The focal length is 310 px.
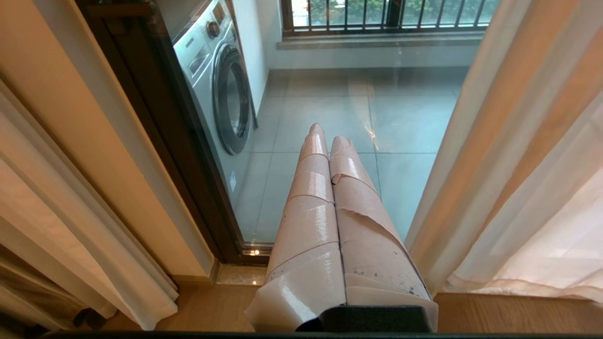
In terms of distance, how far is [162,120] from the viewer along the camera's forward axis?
713mm

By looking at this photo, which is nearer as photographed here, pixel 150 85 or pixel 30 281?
pixel 150 85

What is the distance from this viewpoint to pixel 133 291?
0.97m

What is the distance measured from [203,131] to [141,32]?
28.1cm

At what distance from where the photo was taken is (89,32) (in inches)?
21.26

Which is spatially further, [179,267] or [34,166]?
[179,267]

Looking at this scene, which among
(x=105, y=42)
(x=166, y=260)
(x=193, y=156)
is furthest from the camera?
(x=166, y=260)

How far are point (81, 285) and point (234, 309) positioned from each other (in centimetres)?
51.8

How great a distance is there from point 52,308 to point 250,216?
718 millimetres

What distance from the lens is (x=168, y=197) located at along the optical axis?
2.812ft

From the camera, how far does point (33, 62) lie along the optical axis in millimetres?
504

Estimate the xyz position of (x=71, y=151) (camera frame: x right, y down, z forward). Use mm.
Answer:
(-497, -55, 658)

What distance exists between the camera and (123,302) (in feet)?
3.08

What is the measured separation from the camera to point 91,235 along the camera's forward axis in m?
0.72

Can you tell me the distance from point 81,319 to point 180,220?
62.0 centimetres

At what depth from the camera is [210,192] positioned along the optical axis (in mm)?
931

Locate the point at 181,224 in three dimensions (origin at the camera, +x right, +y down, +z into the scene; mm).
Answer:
(-372, 147, 952)

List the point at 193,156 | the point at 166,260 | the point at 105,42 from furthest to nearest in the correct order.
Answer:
the point at 166,260
the point at 193,156
the point at 105,42

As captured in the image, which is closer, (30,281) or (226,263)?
(30,281)

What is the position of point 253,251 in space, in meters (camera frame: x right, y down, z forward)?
(-0.195, 0.303, 1.247)

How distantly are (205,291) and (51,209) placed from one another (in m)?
0.76

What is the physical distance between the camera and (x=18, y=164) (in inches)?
21.66

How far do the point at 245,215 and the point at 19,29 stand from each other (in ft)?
2.57
